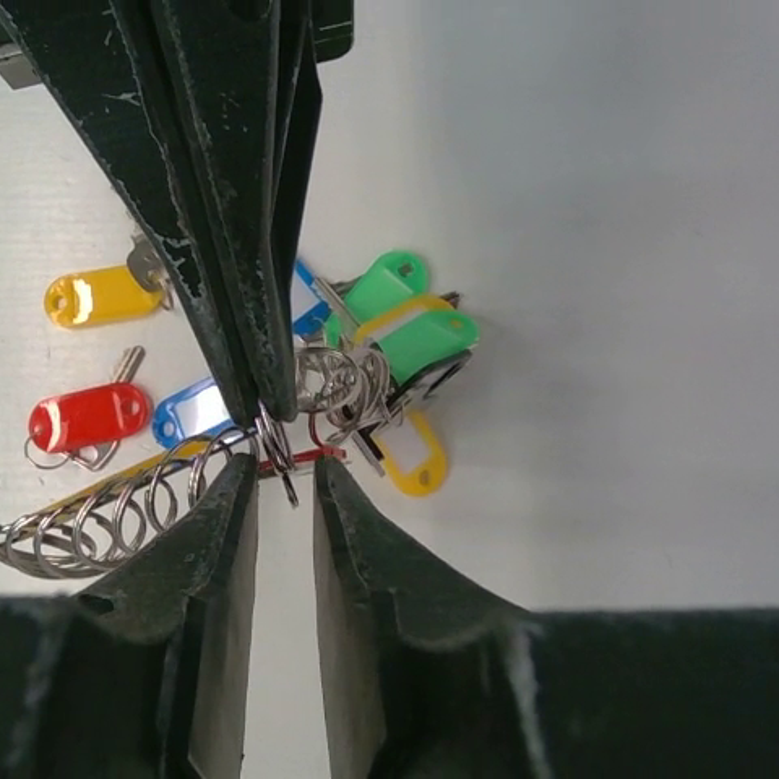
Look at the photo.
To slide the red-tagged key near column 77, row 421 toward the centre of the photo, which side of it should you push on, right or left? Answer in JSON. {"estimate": "left"}
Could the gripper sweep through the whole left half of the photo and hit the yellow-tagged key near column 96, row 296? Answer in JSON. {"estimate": "yes"}
